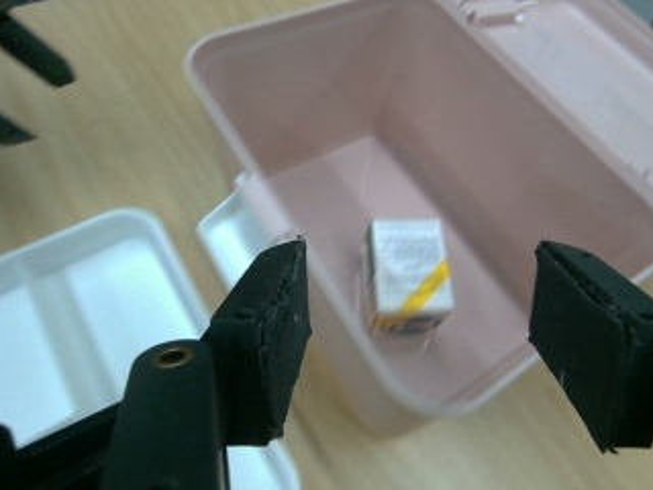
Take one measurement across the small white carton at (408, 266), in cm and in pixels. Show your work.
Physical span ≈ 7.1 cm
Endpoints: (408, 219), (408, 333)
Span in pixels = 333 - 219 = 114 px
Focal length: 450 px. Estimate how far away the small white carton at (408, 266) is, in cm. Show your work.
Depth = focal length · physical span / span in pixels = 450 · 7.1 / 114 = 28.0 cm
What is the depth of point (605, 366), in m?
0.07
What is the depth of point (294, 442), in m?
0.25
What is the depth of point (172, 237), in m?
0.31
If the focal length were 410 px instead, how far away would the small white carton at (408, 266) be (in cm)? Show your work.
Depth = focal length · physical span / span in pixels = 410 · 7.1 / 114 = 25.5 cm
